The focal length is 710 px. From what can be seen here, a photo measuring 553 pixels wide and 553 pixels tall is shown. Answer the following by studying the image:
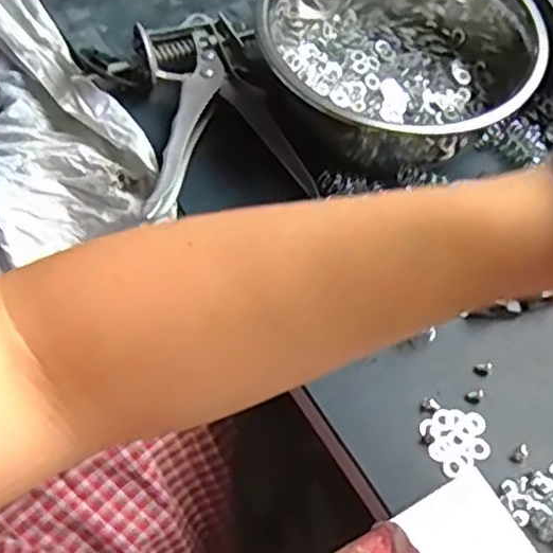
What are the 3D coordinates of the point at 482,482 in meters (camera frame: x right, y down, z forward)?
(0.115, 0.115, 0.382)

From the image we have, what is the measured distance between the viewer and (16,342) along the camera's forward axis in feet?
0.83

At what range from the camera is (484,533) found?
0.36 metres

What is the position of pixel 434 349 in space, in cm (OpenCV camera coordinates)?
(9.6, 4.5, 42.4)

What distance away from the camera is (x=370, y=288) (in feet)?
0.80

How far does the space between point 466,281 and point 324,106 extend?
245 mm

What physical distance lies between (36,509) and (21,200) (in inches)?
7.81

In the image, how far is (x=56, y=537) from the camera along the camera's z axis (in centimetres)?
44.2

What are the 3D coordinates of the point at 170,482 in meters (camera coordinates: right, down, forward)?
(-0.071, 0.141, 0.478)

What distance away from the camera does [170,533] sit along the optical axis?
0.47 meters

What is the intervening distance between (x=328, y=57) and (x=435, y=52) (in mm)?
80

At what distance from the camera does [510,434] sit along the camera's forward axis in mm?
399

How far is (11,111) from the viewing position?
51.8cm

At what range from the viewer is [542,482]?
381mm

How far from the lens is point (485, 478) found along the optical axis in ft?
1.26
